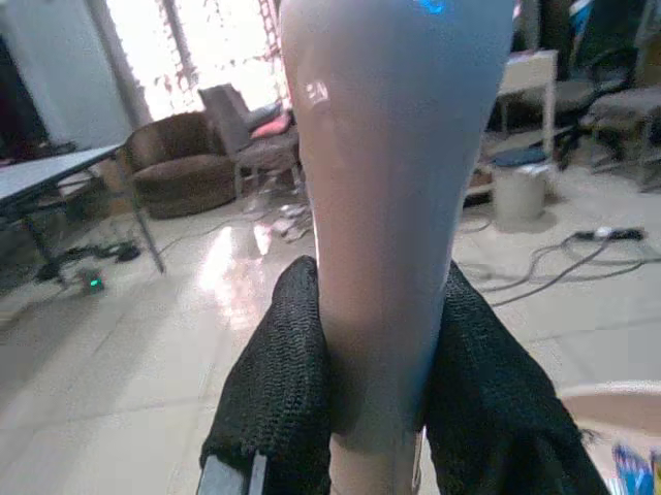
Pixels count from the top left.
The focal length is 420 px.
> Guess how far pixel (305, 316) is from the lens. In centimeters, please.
7.1
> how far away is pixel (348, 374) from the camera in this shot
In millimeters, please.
69
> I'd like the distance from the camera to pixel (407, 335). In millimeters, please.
64
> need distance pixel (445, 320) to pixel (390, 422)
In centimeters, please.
2.1
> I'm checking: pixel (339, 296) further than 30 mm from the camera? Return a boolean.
True
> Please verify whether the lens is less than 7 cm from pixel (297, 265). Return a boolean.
False
